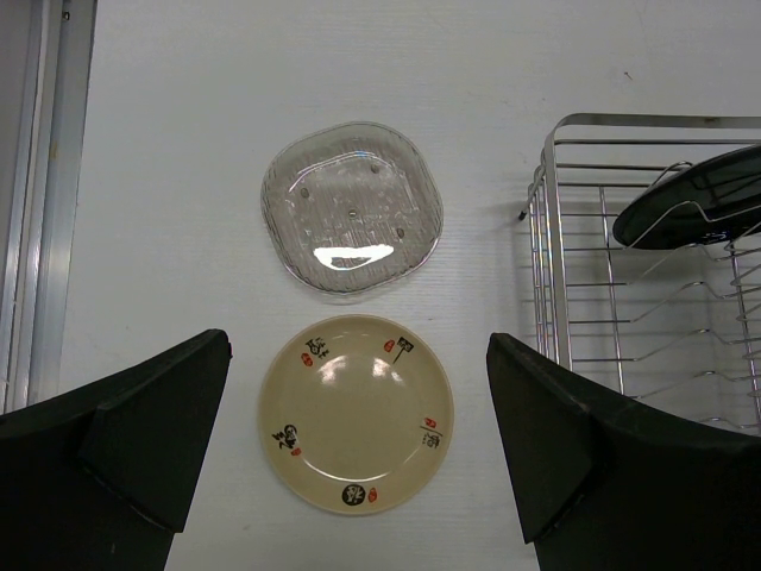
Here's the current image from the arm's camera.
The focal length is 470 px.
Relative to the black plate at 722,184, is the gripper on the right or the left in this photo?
left
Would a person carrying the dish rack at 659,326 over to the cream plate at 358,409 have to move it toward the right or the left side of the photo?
left
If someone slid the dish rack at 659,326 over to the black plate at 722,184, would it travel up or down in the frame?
up
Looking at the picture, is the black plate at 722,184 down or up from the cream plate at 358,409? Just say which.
up
